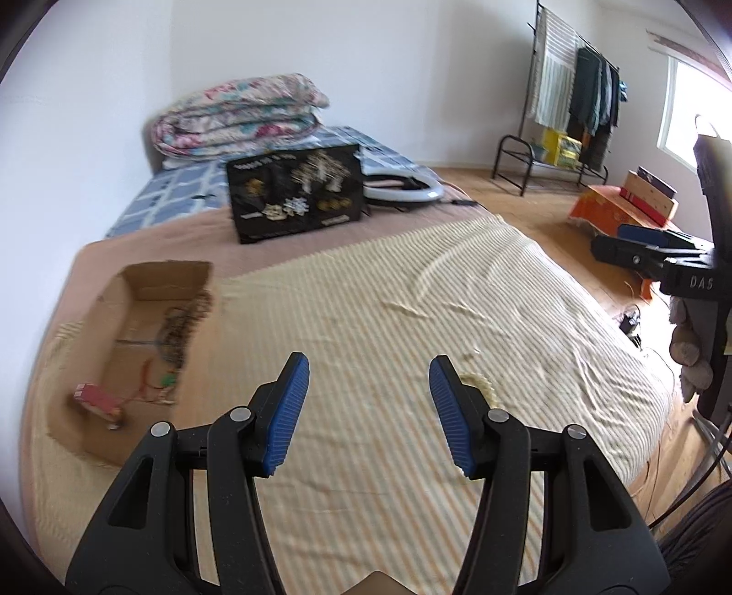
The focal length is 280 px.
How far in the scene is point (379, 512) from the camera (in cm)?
17.5

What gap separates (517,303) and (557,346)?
90mm

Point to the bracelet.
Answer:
(481, 385)

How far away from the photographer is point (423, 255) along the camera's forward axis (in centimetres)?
43.7

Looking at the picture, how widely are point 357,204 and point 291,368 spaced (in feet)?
1.411

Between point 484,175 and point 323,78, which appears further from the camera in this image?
point 484,175

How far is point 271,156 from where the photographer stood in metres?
0.395

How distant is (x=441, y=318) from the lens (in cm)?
34.1

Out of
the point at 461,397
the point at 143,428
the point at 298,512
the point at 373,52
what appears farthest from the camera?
the point at 373,52

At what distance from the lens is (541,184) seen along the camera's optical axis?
76.88 inches

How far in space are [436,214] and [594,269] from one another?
1.104 m

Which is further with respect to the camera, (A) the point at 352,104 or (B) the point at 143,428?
(A) the point at 352,104

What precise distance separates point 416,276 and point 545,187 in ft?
7.320

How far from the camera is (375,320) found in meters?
0.334

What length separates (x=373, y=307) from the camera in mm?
350

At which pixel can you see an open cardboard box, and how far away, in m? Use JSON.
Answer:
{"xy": [137, 293], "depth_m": 0.309}

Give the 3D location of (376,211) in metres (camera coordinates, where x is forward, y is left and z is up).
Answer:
(0.557, -0.019, 0.156)

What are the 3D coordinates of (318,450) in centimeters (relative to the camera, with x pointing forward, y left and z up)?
(21.5, 4.2, -14.1)

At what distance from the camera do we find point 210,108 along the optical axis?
0.795m
